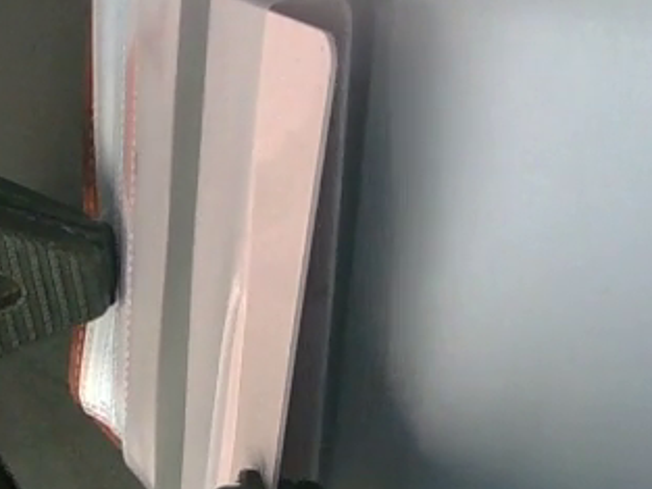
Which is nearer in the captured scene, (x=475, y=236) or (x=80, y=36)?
(x=475, y=236)

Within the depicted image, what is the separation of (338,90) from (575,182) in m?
0.03

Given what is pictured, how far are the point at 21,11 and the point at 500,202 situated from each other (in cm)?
15.3

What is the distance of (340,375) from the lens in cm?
10.8

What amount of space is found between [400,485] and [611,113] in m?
0.05

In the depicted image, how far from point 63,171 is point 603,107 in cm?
13.5

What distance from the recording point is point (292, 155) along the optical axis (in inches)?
3.94

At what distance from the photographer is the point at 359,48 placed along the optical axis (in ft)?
0.33

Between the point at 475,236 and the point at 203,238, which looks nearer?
the point at 475,236

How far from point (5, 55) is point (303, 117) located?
0.14 metres

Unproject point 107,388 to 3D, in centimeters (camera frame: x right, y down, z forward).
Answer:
(-4.2, 2.8, 15.5)

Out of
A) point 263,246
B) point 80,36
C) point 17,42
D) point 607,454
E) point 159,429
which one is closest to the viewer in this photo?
point 607,454

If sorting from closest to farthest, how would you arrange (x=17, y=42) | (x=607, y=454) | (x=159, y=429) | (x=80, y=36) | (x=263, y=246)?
(x=607, y=454)
(x=263, y=246)
(x=159, y=429)
(x=80, y=36)
(x=17, y=42)

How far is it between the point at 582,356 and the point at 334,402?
37 millimetres

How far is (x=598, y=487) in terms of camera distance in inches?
3.23

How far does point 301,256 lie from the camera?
0.10 m

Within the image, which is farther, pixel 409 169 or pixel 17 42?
pixel 17 42

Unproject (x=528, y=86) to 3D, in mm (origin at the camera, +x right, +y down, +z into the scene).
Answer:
(20, -16, 84)

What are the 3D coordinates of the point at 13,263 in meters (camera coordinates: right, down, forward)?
(-0.054, 0.003, 0.137)

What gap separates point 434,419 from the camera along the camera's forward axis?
9.6 centimetres

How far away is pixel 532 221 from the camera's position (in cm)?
8.5

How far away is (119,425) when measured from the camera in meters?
0.15

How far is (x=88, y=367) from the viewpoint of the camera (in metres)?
0.16
